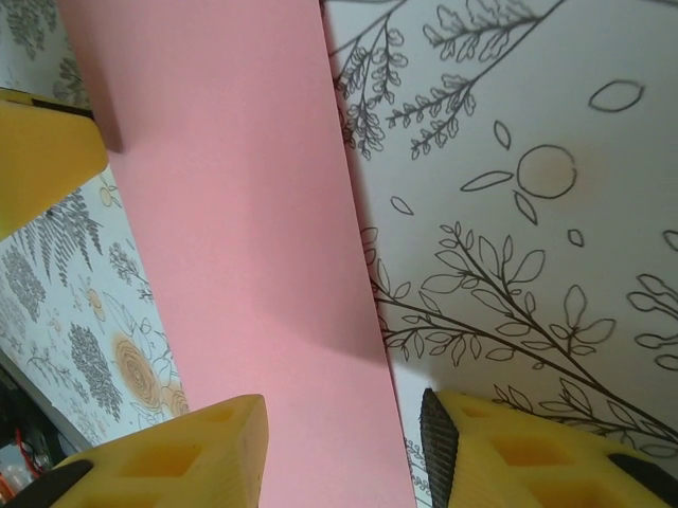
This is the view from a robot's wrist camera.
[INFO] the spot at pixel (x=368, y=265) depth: 9.5 centimetres.
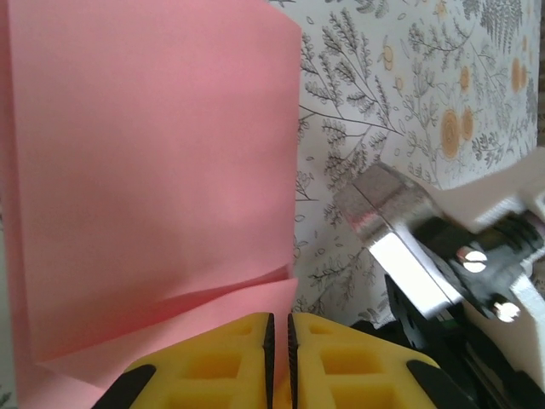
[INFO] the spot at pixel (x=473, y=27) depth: 28.7 centimetres.
